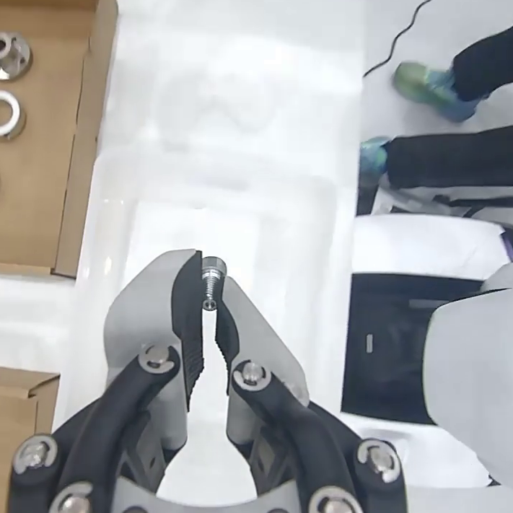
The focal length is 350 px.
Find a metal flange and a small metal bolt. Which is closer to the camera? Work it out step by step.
Metal flange: at (6, 56), depth ≈ 35.6 cm
Small metal bolt: at (212, 281), depth ≈ 13.4 cm
Depths: 13.4 < 35.6
Answer: small metal bolt
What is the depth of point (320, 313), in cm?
36.2
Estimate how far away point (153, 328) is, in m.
0.095
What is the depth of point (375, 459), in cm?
7.4
